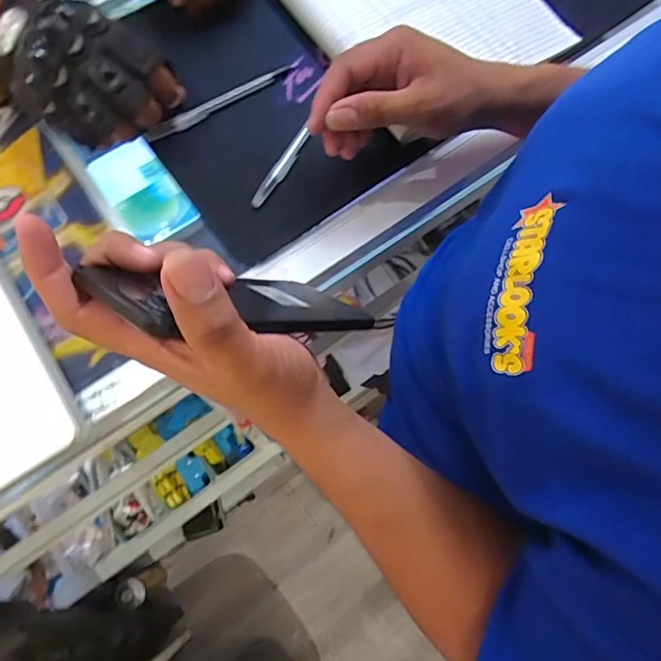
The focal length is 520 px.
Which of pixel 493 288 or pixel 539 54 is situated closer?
pixel 493 288

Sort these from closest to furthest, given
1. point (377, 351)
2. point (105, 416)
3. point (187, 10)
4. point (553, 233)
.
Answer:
1. point (553, 233)
2. point (105, 416)
3. point (187, 10)
4. point (377, 351)

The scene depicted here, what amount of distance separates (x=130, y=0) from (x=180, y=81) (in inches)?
6.08

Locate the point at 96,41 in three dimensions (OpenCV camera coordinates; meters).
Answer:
(-0.170, -0.211, 0.377)

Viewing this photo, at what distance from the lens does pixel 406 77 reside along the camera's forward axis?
1.169 feet

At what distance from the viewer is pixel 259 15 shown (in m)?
0.480

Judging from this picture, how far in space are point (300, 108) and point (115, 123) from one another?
160 mm

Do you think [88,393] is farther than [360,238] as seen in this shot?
No

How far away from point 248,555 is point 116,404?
41.67 inches

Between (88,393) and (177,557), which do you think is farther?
(177,557)

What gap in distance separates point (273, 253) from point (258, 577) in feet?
3.655

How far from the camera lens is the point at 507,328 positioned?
249 mm

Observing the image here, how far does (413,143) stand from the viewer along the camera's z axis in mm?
450

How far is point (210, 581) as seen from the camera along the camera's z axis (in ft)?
4.143

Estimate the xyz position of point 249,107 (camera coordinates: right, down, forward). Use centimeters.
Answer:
(-7.4, -20.4, 47.3)

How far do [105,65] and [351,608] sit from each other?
1.265 meters

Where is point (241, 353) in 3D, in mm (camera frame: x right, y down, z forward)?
(-38, 10, 223)

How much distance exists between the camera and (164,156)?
0.449 m

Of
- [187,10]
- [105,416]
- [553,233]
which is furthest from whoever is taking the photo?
[187,10]

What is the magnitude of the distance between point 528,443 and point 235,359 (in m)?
0.135

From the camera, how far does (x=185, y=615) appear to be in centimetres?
121.0

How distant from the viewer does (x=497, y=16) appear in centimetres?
49.8

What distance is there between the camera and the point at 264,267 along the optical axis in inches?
16.55
